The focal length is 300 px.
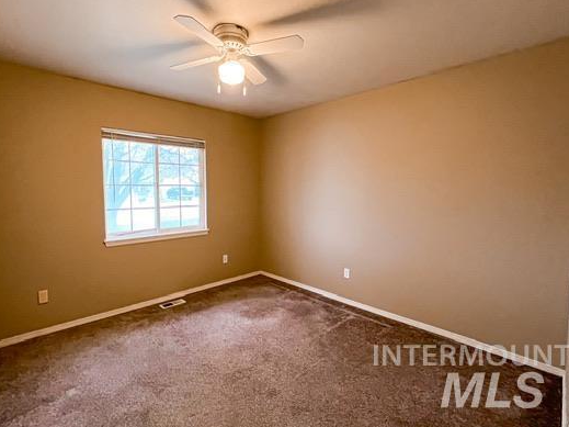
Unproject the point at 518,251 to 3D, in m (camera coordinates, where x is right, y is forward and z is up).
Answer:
(1.77, 2.35, -0.29)

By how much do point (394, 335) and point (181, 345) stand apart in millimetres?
1883

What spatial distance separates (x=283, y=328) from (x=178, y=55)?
2526 mm

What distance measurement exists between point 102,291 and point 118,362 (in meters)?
1.02

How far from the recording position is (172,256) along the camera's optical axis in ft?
11.6

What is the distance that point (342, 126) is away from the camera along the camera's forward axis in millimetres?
3414

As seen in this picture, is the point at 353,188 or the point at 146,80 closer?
the point at 146,80

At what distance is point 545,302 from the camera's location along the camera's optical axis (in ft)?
7.38

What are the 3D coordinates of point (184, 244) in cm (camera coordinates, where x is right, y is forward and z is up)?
(-124, 366, -38)

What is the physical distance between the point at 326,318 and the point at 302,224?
4.20 ft

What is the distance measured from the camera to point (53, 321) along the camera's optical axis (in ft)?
8.93

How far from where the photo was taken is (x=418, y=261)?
2912mm

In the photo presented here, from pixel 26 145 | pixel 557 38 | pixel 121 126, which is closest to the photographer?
pixel 557 38

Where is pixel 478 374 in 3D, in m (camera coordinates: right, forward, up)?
(1.39, 2.23, -1.16)

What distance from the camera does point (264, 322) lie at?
2.99 meters

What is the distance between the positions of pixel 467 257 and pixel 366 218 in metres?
0.99

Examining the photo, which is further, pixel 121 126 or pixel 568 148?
pixel 121 126

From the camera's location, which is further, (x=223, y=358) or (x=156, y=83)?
(x=156, y=83)

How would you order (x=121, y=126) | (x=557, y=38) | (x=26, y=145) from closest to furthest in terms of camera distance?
(x=557, y=38) < (x=26, y=145) < (x=121, y=126)

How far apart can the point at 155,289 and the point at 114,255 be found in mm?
616

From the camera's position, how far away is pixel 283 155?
408cm

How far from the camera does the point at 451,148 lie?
2.64 metres

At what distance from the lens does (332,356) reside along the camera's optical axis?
242 centimetres
